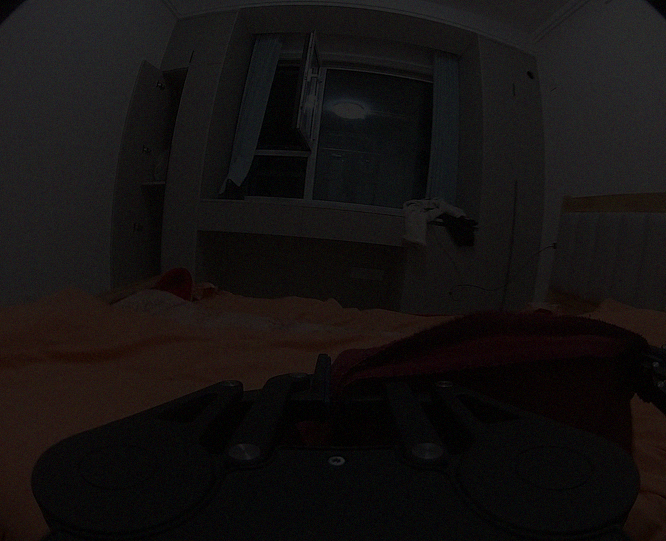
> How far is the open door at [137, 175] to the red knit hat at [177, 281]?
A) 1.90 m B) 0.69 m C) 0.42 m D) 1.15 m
D) 1.15 m
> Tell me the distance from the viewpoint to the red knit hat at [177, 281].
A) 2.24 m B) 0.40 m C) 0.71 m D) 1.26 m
D) 1.26 m
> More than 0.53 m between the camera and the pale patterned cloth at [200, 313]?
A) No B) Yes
B) Yes
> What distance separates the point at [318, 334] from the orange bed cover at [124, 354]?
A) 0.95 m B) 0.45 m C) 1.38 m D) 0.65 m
B) 0.45 m
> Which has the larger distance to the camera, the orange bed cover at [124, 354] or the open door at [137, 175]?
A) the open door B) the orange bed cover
A) the open door
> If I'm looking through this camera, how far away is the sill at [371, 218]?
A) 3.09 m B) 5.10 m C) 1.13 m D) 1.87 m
D) 1.87 m
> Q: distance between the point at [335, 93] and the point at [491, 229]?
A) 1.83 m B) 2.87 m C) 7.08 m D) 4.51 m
A) 1.83 m
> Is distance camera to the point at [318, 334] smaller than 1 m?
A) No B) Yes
B) Yes
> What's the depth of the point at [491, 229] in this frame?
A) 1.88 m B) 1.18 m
A) 1.88 m
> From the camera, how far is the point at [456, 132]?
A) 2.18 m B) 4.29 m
A) 2.18 m
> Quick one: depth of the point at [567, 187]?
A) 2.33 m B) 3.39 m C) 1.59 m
C) 1.59 m
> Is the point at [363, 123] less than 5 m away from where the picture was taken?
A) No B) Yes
B) Yes
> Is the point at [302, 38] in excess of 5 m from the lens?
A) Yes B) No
B) No
